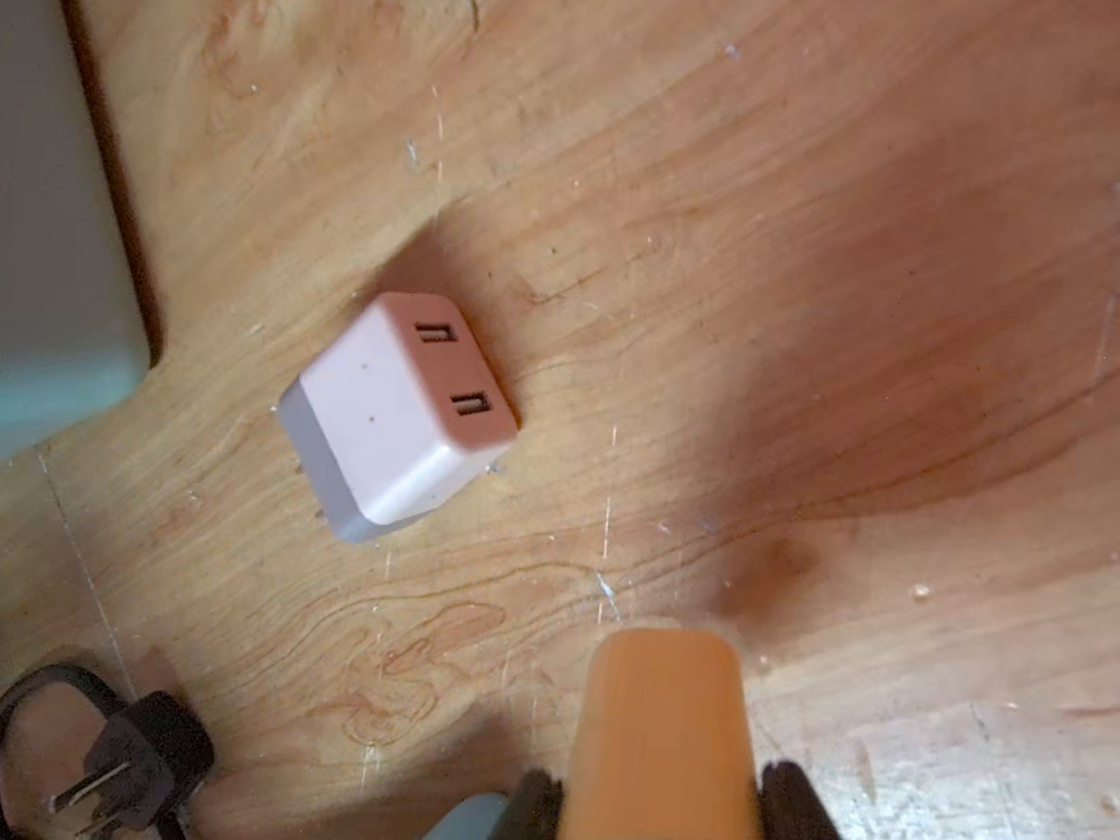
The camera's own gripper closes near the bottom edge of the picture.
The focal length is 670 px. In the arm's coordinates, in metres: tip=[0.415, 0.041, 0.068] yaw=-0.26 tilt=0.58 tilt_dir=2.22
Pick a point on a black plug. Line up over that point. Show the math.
Black plug: at (147, 761)
Going straight down, the gripper lands at: (664, 802)
Error right in the image ≈ -0.221 m
Error up in the image ≈ -0.079 m (as if seen from straight overhead; perspective puts the point's pixel above the landing spot)
Image right, in the arm's axes = (cos(yaw), sin(yaw)) = (cos(-0.26), sin(-0.26)) = (0.966, -0.257)
Image up, in the arm's axes = (-sin(yaw), cos(yaw)) = (0.257, 0.966)
Move = error right × image right + error up × image up = -0.221 × (0.966, -0.257) + (-0.079) × (0.257, 0.966) = (-0.234, -0.020) m
Target = tip + move = (0.415, 0.041) + (-0.234, -0.020) = (0.181, 0.021) m
Distance to move = √((-0.234)² + (-0.020)²) = 0.235 m
Lined up already (within 0.02 m)? 0.235 ≥ 0.02, so no
